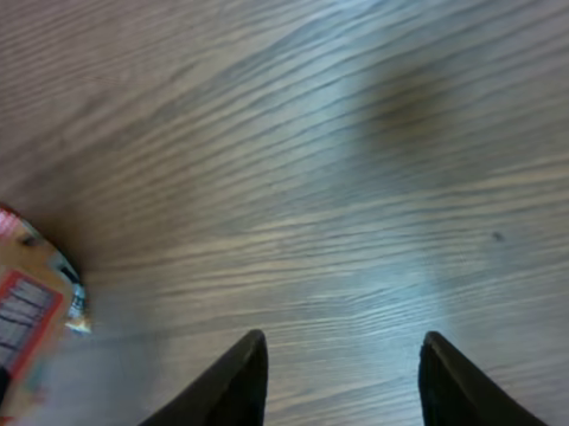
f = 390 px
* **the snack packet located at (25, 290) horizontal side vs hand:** left
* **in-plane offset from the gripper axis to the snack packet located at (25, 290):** left 22.0cm and down 8.8cm
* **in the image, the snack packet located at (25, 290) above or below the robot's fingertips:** above
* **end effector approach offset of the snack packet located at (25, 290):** 14.4cm
